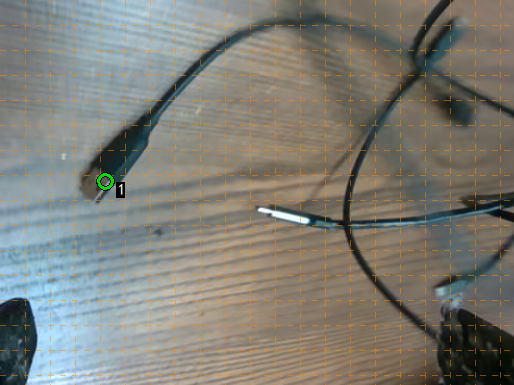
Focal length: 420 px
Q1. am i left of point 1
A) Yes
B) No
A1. B)

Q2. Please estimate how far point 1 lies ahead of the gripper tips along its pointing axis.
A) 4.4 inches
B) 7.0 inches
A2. A)

